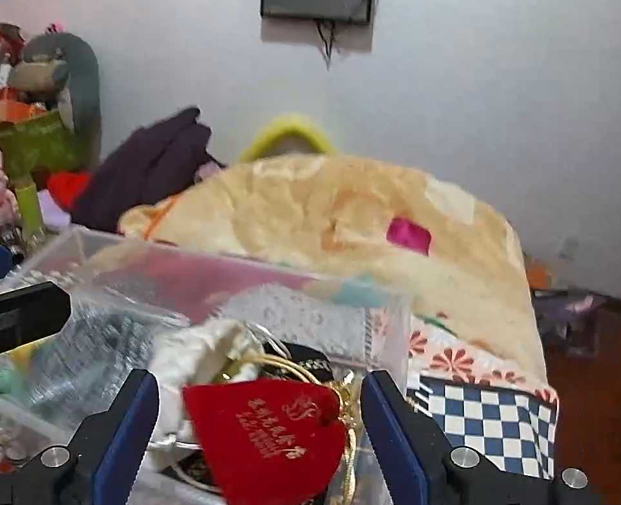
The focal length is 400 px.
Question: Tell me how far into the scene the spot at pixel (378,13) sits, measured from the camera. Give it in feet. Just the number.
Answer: 4.2

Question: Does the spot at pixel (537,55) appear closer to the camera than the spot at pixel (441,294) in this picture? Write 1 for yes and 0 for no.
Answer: 0

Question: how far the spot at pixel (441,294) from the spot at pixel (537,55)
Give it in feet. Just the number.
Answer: 4.1

